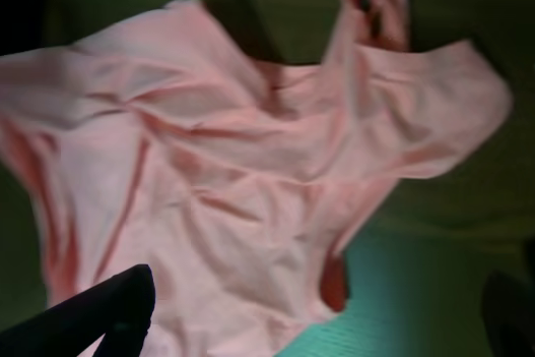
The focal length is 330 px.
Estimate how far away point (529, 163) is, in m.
0.286
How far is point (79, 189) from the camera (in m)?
0.407
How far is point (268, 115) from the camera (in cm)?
34.7
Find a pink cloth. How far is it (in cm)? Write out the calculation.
Location: (209, 163)
Opposite edges: (223, 27), (317, 322)
Span in the image = √((317 − 223)² + (322 − 27)²) = 310 px
Physical span ≈ 32.0 cm
Depth = focal length × physical span ÷ span in the image = 330 × 32.0 ÷ 310 = 34.1 cm
